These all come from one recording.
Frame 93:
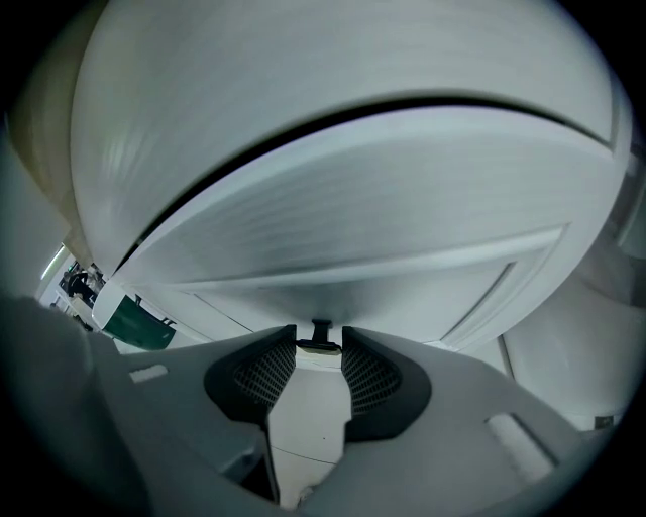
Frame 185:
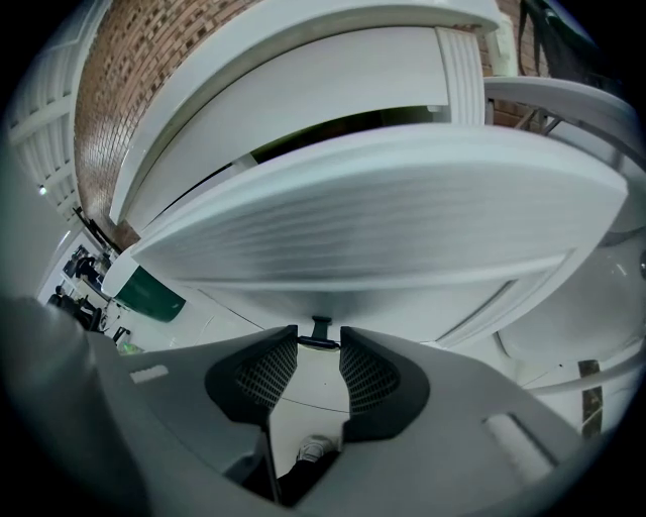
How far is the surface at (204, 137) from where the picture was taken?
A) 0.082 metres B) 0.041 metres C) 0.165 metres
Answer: C
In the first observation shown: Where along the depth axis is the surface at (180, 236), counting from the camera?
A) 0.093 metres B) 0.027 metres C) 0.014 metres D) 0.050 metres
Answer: A
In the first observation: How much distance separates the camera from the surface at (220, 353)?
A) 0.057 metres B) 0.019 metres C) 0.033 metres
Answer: A
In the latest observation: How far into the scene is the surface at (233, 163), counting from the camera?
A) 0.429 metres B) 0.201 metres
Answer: B
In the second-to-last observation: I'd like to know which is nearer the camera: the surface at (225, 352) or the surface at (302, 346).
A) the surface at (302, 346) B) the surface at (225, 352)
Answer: B
